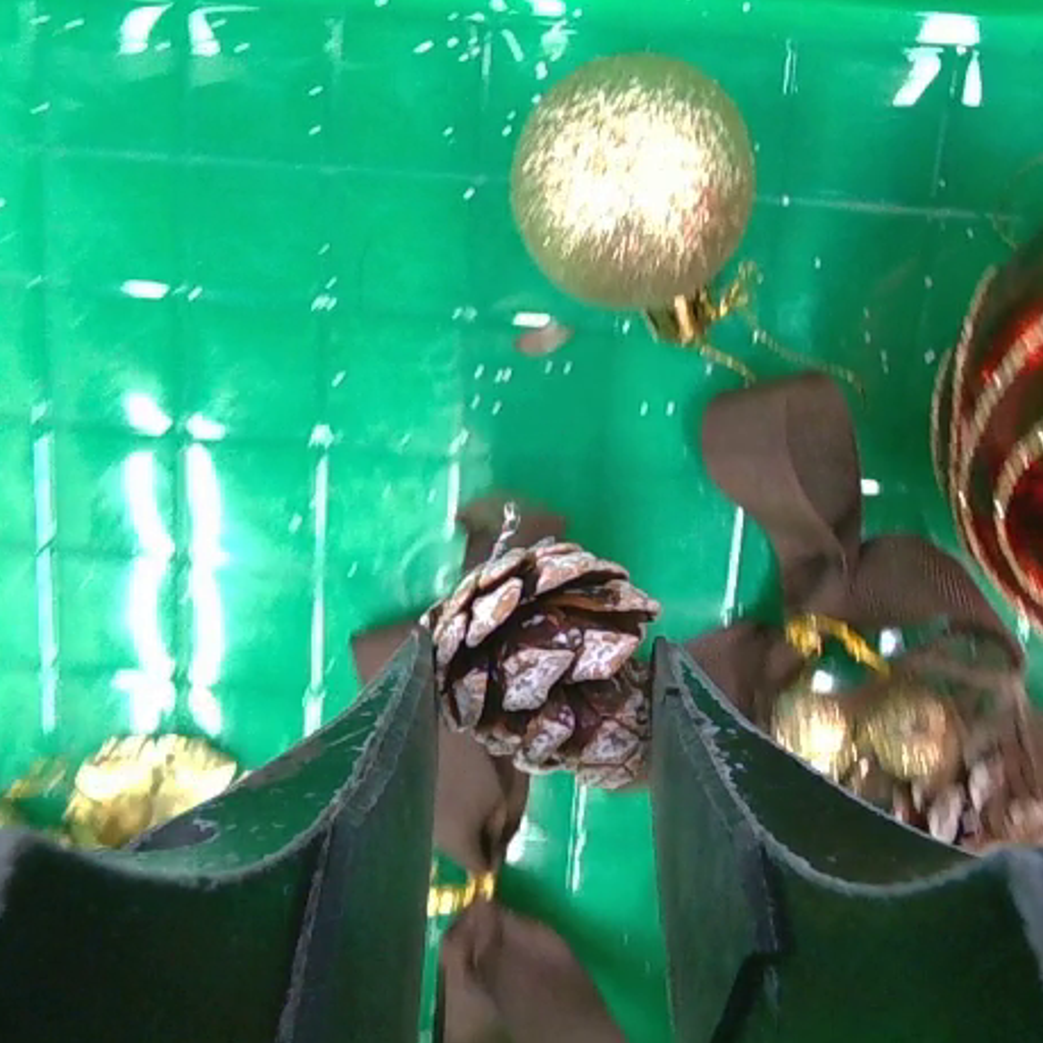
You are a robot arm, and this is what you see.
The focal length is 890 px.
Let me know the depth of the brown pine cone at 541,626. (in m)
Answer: ~0.134 metres
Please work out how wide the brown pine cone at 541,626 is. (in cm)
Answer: ~3.1 centimetres
